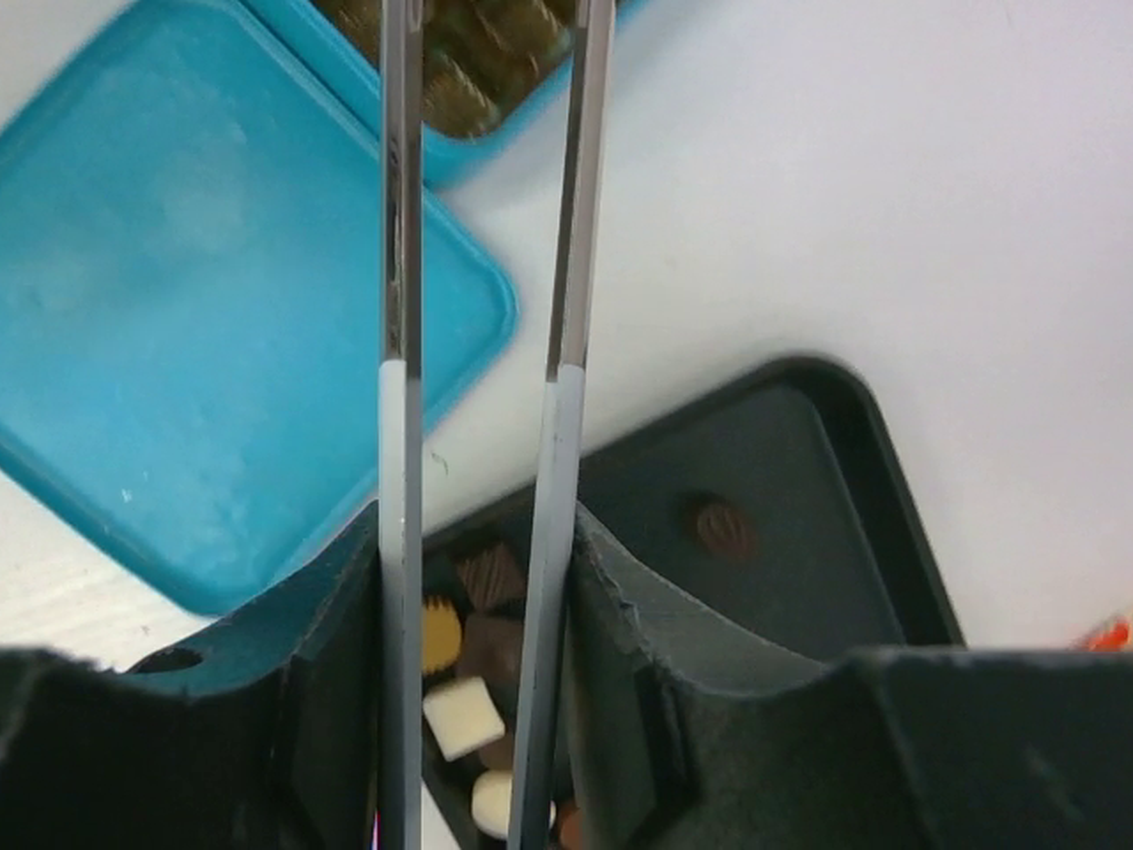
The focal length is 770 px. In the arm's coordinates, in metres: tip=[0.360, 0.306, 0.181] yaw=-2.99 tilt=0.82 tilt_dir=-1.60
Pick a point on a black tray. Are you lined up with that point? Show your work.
Black tray: pixel (749, 494)
Where the gripper would land if lowered vertically: (402, 435)
Offset right in the image: about 0.154 m
Offset up in the image: about -0.030 m
Image right, in the arm's axes = (cos(yaw), sin(yaw)) = (cos(-2.99), sin(-2.99)) = (-0.989, -0.151)
Image up, in the arm's axes = (-sin(yaw), cos(yaw)) = (0.151, -0.989)
Move = offset right * image right + offset up * image up = 0.154 * (-0.989, -0.151) + (-0.030) * (0.151, -0.989) = (-0.157, 0.006) m
Goal = tip + move = (0.360, 0.306) + (-0.157, 0.006) = (0.203, 0.312) m
Length of the move = sqrt((-0.157)^2 + 0.006^2) = 0.157 m
Lined up (within 0.02 m)? 0.157 >= 0.02, so no
